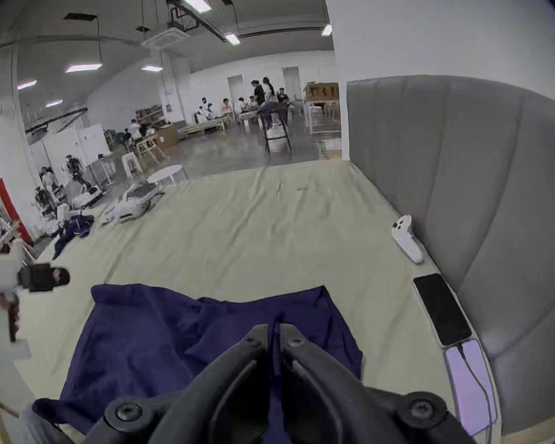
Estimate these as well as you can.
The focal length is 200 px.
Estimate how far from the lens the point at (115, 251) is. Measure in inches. Somewhere near 21.8 inches.
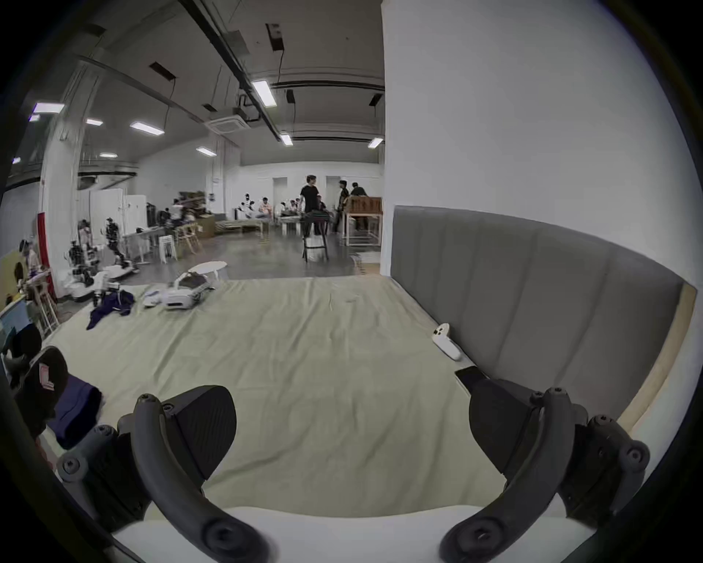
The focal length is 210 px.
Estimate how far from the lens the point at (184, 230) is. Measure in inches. Somewhere near 144.0 inches.
